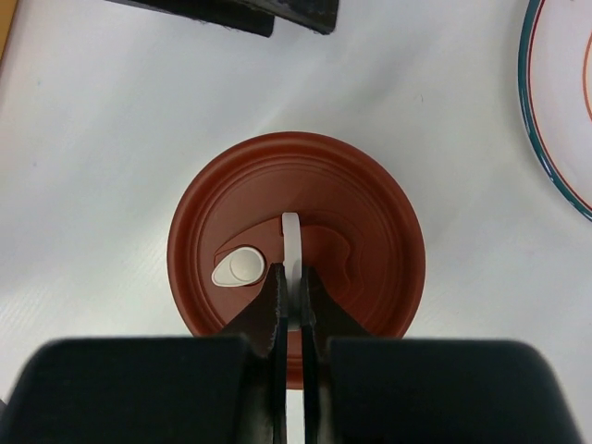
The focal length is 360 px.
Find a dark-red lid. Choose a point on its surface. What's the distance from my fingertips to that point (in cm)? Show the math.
Where the fingertips would meet: pixel (295, 273), depth ≈ 14.9 cm
Dark-red lid: pixel (370, 222), depth ≈ 14.3 cm
Ahead = object depth − fingertip depth = 14.3 − 14.9 = -0.6 cm
Right of the fingertips ≈ 3.0 cm
Down from the fingertips ≈ -2.1 cm
Total distance = √(ahead² + right² + down²) = √((-0.6)² + 3.0² + (-2.1)²) = 3.7 cm
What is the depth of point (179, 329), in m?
0.237
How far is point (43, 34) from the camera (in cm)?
23.2
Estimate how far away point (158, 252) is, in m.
0.234
